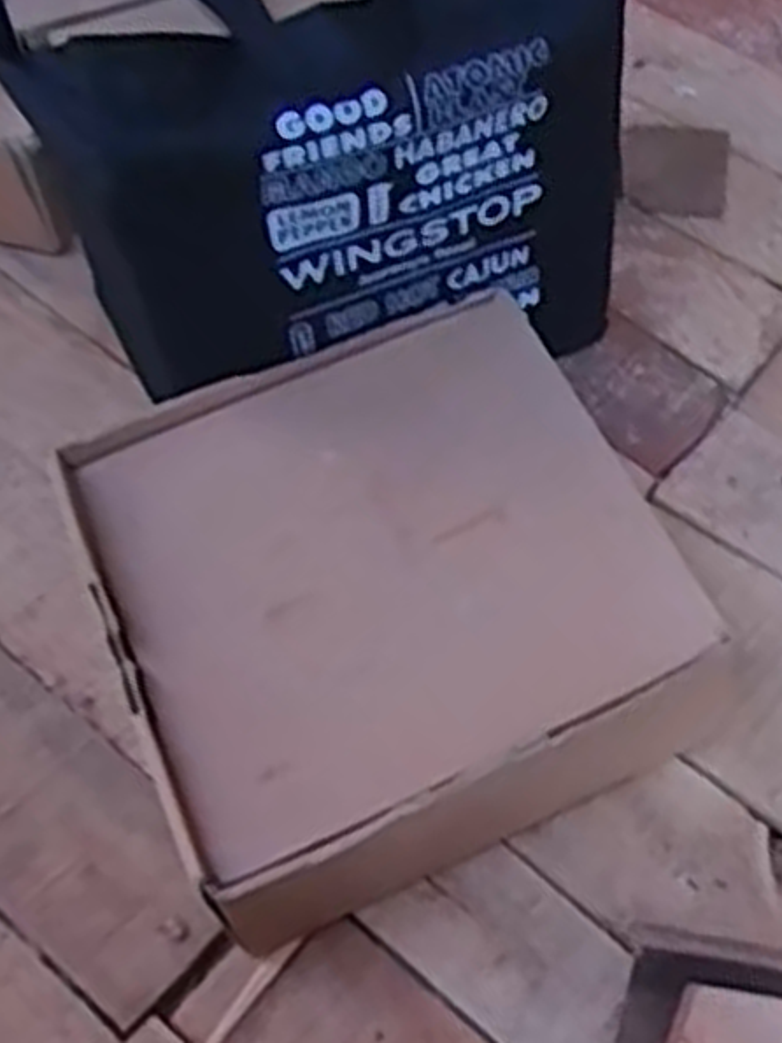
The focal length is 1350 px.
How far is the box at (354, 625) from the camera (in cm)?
69.6
